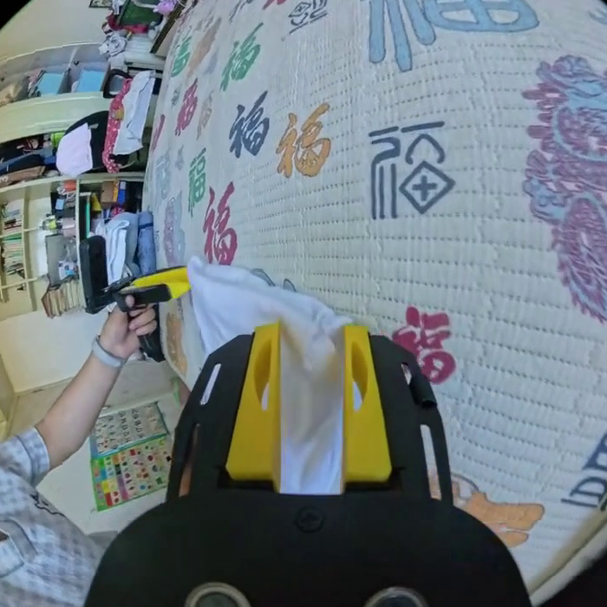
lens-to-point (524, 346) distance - 8.3 centimeters
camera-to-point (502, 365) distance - 9.1 centimeters
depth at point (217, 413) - 7.2 centimeters
